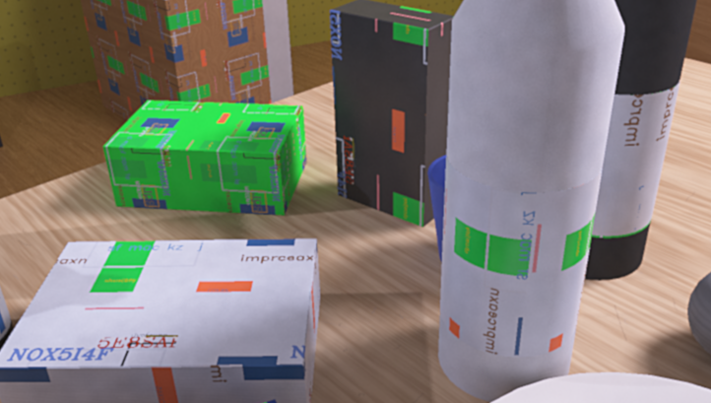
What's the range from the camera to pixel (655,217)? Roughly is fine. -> around 650 mm
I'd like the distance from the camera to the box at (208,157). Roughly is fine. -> around 647 mm
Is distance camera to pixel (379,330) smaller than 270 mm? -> nope
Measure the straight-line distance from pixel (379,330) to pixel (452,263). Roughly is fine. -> around 112 mm
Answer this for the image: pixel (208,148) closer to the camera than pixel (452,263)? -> nope
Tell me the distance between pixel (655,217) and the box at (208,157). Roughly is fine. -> around 399 mm
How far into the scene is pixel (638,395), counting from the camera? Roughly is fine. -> around 446 mm
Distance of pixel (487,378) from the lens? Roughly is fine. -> around 460 mm
